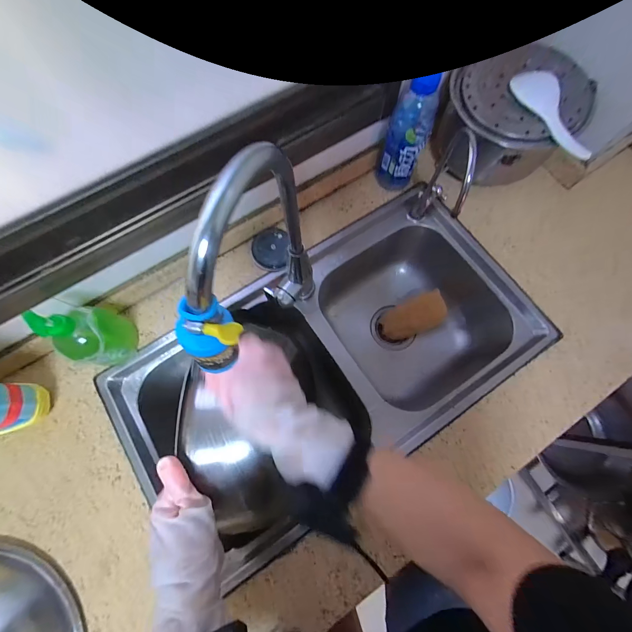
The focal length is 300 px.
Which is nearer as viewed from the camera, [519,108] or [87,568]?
[87,568]

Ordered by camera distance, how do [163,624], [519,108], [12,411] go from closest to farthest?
[163,624] → [12,411] → [519,108]

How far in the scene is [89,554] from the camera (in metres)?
0.438

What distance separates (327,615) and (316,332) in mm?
414

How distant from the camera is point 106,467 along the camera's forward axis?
1.530 ft

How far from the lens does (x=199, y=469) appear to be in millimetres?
352

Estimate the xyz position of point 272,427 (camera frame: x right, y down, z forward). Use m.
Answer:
(-0.046, 0.116, 0.312)

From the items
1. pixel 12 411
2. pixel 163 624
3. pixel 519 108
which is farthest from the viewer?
pixel 519 108

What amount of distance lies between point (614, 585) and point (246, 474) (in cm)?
127.3

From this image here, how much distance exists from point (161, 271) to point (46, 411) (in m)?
0.288

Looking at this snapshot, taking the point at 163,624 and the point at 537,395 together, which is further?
the point at 537,395

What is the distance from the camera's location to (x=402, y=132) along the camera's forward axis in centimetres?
48.7

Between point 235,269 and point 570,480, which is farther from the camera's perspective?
point 570,480

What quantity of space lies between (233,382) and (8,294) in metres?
0.345

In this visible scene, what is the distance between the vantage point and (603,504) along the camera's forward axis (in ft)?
3.062

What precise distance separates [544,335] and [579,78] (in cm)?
43.6

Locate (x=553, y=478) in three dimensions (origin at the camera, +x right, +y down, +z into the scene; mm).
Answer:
(797, 544, 1000)

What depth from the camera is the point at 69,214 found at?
0.395 meters

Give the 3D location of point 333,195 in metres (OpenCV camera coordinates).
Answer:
(0.037, -0.250, 0.619)

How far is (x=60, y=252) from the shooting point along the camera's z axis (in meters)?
0.419

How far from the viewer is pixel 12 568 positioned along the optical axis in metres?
0.433

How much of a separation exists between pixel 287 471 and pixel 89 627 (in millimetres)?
402

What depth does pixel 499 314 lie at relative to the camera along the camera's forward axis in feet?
1.888
